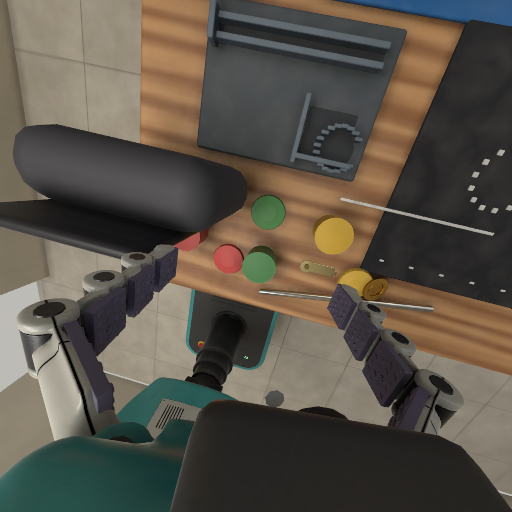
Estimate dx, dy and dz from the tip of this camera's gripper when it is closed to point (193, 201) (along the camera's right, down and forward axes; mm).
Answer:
(-57, -67, 43)

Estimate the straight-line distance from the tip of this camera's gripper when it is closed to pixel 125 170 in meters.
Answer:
0.157

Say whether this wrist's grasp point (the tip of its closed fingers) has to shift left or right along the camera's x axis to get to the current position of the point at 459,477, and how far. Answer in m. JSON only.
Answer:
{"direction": "right", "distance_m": 0.020}

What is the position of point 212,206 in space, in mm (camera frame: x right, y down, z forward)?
(-43, -49, 207)

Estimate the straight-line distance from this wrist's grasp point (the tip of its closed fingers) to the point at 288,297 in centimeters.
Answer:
32.1

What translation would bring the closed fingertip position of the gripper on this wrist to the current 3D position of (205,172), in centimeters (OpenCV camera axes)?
(-4.7, -9.5, 4.7)

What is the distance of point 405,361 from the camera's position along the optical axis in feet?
0.300

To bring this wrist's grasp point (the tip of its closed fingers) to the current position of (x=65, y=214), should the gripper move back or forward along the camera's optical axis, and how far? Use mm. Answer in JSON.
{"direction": "forward", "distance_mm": 46}

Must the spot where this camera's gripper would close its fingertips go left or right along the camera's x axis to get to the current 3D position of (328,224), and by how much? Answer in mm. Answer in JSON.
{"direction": "right", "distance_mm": 120}

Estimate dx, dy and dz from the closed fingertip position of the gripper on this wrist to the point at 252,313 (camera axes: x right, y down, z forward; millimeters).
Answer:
(-18, 281, 926)

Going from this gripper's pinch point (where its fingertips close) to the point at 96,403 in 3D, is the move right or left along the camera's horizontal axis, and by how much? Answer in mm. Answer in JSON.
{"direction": "left", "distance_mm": 38}

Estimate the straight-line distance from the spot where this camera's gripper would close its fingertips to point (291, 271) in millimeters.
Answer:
293

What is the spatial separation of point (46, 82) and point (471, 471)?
5.843ft

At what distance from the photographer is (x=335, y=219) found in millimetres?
338

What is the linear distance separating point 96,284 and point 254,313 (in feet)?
3.379

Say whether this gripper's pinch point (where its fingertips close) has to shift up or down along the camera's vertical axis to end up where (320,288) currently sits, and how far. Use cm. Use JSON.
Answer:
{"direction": "down", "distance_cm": 5.2}

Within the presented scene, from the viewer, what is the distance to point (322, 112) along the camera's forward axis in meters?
0.322

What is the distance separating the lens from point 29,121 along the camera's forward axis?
115.2 centimetres

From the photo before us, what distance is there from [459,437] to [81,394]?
7.799ft

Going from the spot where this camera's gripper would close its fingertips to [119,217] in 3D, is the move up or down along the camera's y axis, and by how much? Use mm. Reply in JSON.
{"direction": "up", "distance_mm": 57}
